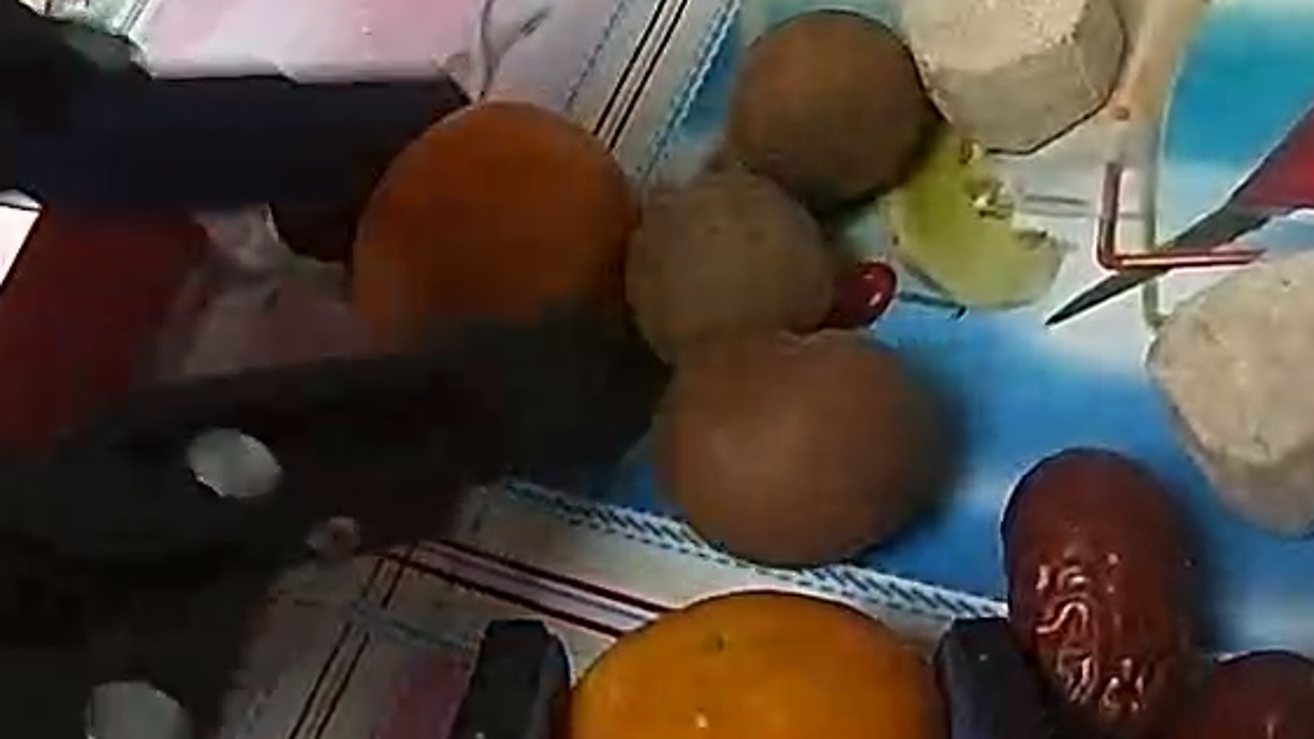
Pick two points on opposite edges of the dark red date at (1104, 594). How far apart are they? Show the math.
Real size ≈ 1.6 cm
Opposite edges: (1008, 601), (1193, 589)
Size in the image = √((1193 - 1008)² + (601 - 589)²) = 185 px
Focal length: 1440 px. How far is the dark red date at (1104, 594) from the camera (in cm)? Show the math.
Depth = focal length × real size / size in the image = 1440 × 1.6 / 185 = 12.5 cm
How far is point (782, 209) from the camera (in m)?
0.148
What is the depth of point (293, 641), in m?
0.167
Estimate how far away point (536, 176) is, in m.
0.154
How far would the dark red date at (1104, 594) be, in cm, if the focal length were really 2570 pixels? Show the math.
Depth = focal length × real size / size in the image = 2570 × 1.6 / 185 = 22.2 cm
